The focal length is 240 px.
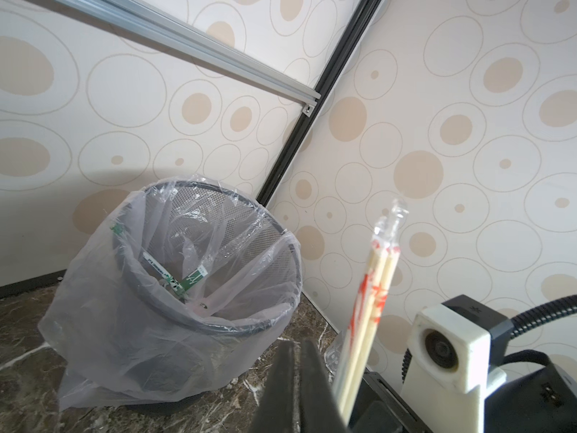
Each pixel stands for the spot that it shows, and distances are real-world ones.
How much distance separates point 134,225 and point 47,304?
0.275 meters

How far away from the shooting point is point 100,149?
386mm

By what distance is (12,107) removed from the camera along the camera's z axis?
0.290 meters

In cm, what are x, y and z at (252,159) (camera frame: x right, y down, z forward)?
(-9.8, -14.6, 66.7)

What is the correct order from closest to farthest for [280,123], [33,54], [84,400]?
[33,54] → [84,400] → [280,123]

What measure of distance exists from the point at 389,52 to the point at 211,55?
1.381ft

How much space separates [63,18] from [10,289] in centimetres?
40.1

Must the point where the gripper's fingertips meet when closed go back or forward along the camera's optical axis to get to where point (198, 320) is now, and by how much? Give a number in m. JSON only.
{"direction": "forward", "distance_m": 0.126}

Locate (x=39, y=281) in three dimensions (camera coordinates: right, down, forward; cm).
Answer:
(-43.7, 10.6, 43.7)

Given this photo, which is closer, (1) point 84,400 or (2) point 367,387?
(2) point 367,387

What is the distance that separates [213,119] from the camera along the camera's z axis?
49.4 cm

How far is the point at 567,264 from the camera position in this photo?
1.455ft

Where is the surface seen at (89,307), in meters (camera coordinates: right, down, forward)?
(-0.188, 0.080, 0.234)

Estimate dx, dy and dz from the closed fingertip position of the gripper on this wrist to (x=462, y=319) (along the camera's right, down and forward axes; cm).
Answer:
(9.3, 0.3, 3.5)

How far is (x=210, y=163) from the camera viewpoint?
56.8cm

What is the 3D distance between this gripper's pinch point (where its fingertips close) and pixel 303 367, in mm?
19

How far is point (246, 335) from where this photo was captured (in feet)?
0.802

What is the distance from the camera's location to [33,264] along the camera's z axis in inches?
16.77

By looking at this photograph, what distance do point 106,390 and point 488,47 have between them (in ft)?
2.658

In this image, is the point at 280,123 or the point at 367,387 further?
the point at 280,123

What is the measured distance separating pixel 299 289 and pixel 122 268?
198 millimetres

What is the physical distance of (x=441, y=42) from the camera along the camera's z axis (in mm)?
499

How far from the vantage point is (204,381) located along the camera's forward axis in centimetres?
28.5

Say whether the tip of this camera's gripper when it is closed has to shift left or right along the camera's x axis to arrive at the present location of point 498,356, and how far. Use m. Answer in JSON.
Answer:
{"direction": "right", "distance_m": 0.114}

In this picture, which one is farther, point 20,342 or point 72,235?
point 72,235

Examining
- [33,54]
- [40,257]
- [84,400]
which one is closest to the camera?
[33,54]

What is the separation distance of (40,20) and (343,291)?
747 millimetres
